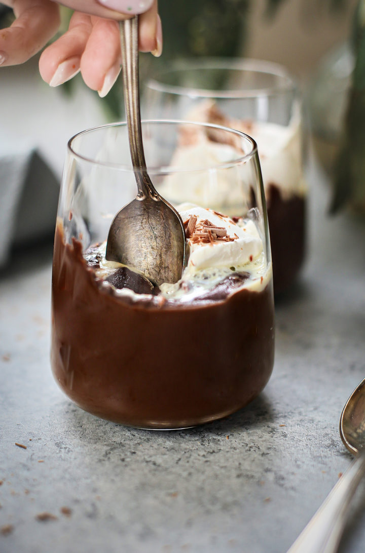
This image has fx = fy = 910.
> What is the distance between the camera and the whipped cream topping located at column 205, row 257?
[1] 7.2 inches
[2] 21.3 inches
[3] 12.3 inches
3
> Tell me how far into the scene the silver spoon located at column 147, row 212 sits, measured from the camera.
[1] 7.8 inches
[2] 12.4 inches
2
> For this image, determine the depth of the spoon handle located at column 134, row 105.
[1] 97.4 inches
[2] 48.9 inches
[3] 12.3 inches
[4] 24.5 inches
3
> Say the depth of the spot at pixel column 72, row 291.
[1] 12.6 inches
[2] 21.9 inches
1
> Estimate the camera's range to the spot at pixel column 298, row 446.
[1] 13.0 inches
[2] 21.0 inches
1
